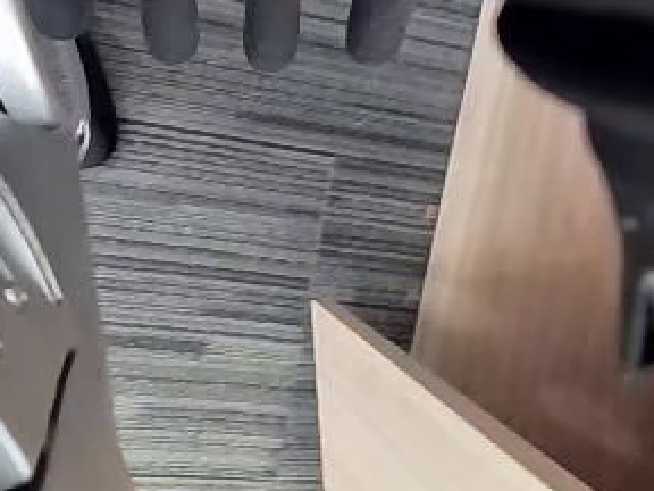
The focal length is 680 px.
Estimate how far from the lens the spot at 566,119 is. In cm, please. about 63 centimeters
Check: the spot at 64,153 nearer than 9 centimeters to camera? nope
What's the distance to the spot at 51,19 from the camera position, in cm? about 15 centimeters
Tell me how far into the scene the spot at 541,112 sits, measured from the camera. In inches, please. about 24 inches
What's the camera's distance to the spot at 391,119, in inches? about 25 inches
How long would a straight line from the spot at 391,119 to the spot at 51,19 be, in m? about 0.50 meters
